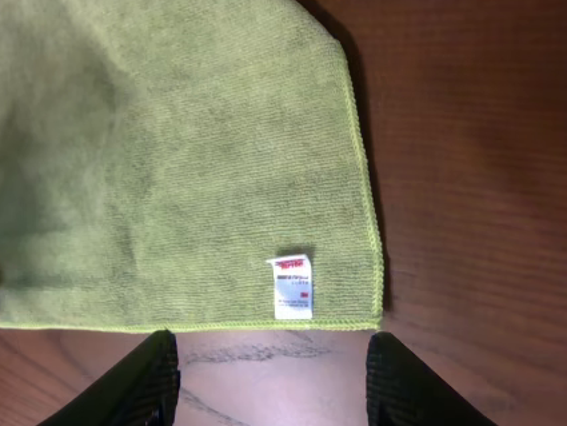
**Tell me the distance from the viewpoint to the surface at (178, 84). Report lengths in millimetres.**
The depth is 254 mm.

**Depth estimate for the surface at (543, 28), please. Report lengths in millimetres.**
The camera is 191 mm from the surface at (543, 28).

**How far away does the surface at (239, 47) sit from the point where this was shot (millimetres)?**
It's 238 mm away.

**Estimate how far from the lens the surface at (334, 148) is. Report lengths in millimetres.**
About 222 mm from the camera.

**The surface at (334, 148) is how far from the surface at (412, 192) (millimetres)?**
Around 45 mm.

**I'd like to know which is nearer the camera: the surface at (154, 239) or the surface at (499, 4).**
The surface at (499, 4), by the look of it.

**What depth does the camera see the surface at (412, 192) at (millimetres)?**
About 211 mm.

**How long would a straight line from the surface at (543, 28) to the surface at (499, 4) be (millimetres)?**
It's about 22 mm.

